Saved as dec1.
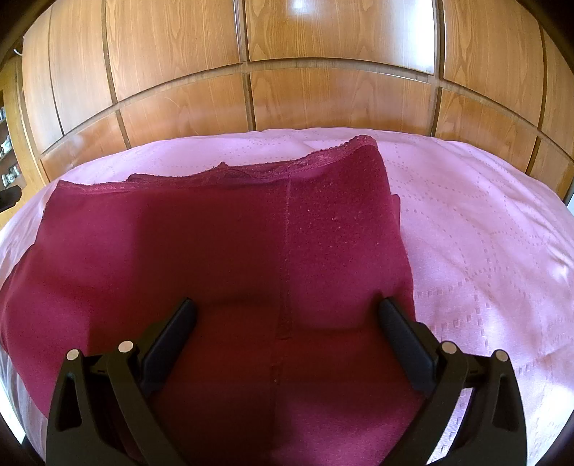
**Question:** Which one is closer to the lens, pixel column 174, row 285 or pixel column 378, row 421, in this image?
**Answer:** pixel column 378, row 421

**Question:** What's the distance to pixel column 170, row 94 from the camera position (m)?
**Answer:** 0.384 m

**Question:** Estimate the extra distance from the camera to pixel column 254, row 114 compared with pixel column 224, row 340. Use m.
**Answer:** 0.309 m

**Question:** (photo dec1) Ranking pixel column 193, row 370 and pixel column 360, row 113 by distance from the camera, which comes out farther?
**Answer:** pixel column 360, row 113

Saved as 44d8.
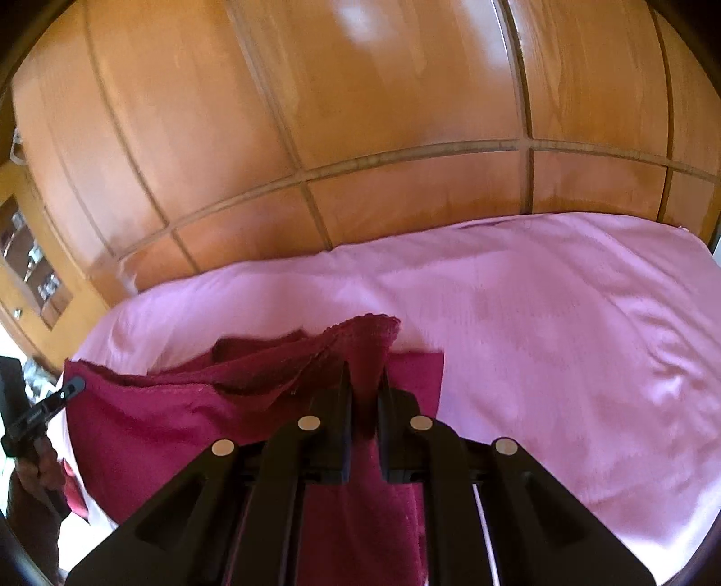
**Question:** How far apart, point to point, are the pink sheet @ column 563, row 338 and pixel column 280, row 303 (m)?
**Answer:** 0.385 m

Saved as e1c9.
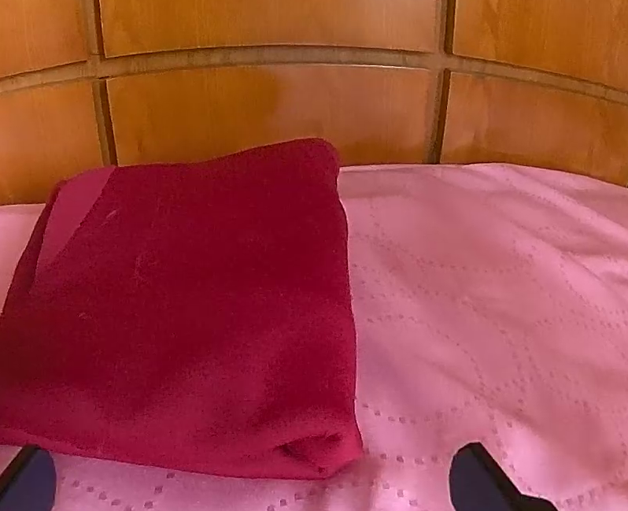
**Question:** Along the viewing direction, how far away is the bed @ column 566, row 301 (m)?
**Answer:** 0.354 m

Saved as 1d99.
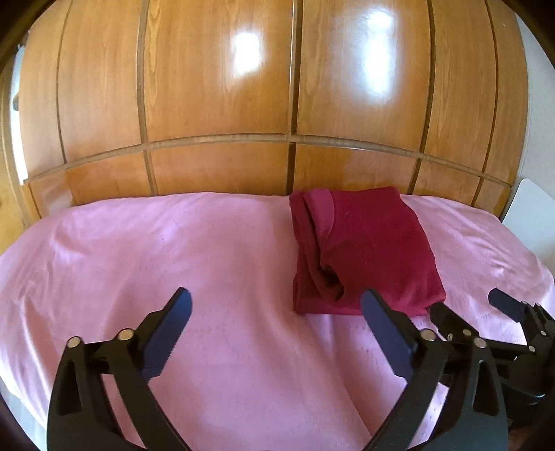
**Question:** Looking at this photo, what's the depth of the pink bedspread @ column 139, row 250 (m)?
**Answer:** 0.319 m

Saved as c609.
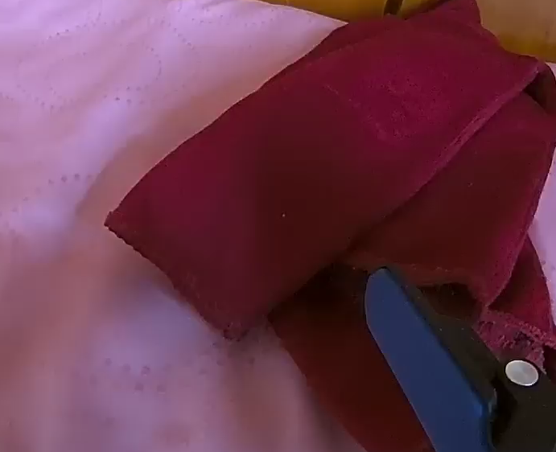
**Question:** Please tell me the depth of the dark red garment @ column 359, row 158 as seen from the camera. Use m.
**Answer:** 0.286 m

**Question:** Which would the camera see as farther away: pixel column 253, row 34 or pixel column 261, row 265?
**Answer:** pixel column 253, row 34

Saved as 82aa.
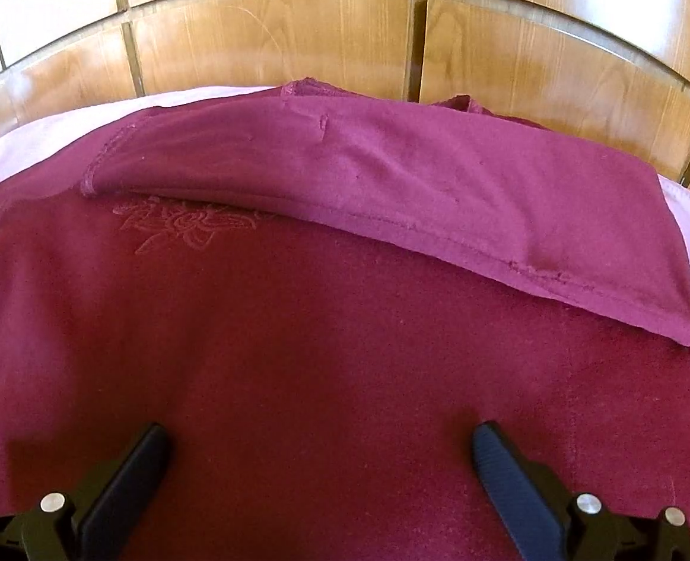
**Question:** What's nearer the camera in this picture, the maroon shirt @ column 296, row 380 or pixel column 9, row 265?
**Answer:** the maroon shirt @ column 296, row 380

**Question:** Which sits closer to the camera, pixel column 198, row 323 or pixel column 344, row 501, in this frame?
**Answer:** pixel column 344, row 501

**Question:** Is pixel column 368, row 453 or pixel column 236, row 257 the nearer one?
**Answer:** pixel column 368, row 453

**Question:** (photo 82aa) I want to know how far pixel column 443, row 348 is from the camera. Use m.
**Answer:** 0.126 m

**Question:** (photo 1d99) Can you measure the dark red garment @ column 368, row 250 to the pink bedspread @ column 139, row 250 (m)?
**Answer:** 0.359 m

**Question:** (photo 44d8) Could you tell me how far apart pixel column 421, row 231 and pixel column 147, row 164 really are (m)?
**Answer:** 0.605 m

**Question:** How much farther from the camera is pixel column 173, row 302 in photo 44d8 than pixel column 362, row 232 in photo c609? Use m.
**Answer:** 0.284 m

